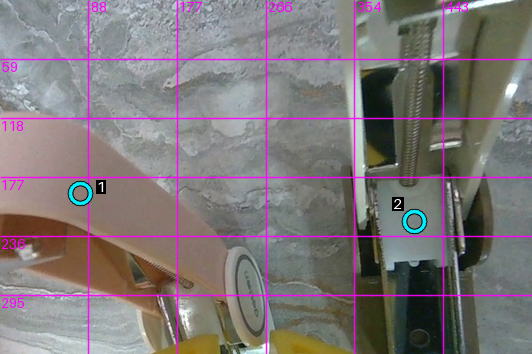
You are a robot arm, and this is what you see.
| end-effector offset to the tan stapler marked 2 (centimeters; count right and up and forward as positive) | 3, 4, 0 |
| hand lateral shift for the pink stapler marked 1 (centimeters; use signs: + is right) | -2 |
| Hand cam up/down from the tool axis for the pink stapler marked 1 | up |
